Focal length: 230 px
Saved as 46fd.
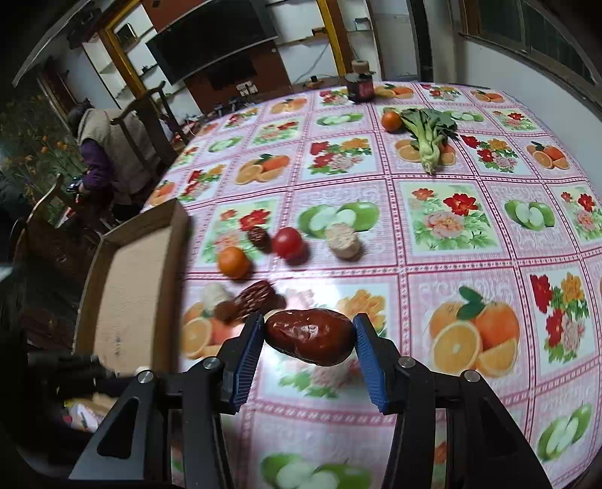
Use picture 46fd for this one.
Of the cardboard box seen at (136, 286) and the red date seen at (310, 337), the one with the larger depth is the cardboard box.
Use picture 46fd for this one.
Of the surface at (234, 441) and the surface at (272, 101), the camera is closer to the surface at (234, 441).
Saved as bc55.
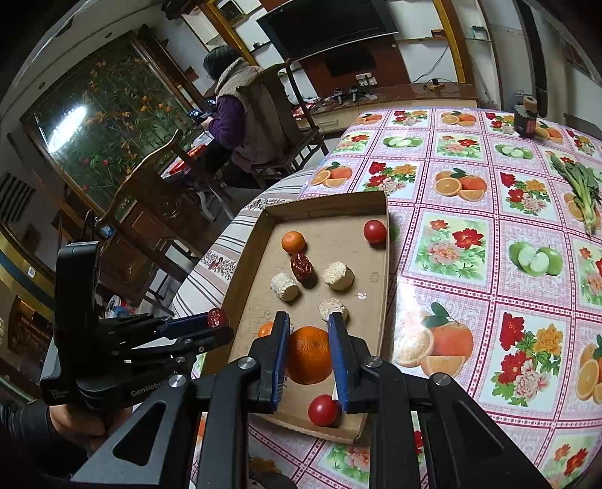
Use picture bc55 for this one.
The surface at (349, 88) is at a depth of 178.7 cm.
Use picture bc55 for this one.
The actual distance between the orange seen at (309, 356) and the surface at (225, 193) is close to 89.3 cm.
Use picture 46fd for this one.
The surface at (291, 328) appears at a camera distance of 11.0 cm.
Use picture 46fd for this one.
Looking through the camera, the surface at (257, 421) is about 15.5 cm away.
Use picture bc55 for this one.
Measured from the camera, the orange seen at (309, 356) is 10.7 cm away.
